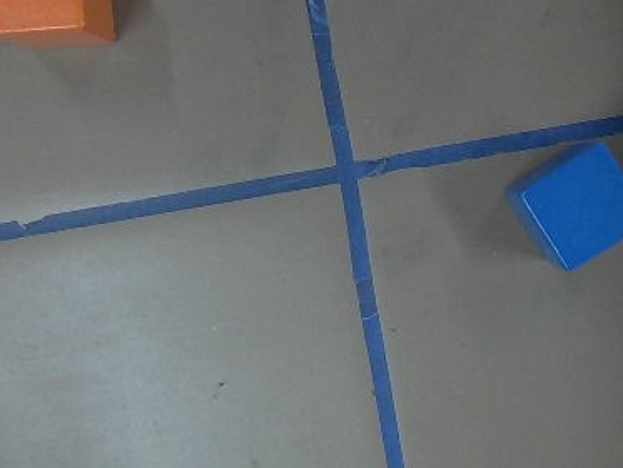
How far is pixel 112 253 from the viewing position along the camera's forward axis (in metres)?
0.457

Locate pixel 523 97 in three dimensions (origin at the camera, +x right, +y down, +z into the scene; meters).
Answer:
(0.118, -0.076, 0.431)

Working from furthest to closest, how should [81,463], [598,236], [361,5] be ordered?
[81,463]
[361,5]
[598,236]

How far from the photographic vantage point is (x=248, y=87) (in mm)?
443

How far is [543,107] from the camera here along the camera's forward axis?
431mm

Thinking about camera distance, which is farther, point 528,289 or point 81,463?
point 81,463

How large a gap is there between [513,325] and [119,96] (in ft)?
0.849

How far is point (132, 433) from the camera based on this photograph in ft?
1.528

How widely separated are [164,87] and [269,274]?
12.0 centimetres

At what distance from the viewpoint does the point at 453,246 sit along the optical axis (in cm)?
44.1

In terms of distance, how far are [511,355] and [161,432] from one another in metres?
0.213

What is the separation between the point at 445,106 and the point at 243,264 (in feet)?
0.478

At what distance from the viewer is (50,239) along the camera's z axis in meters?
0.459

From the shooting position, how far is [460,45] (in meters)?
0.432

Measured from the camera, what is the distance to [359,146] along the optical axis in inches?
17.35

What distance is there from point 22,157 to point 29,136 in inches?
0.51

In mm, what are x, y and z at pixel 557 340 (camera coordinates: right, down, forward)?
(143, 61, 441)

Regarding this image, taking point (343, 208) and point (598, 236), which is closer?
point (598, 236)

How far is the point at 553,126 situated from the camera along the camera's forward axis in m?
0.431

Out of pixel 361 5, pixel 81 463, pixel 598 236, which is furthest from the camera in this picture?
pixel 81 463

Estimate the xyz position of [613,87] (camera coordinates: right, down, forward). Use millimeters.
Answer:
(168, -81, 427)

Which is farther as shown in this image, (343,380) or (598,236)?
(343,380)
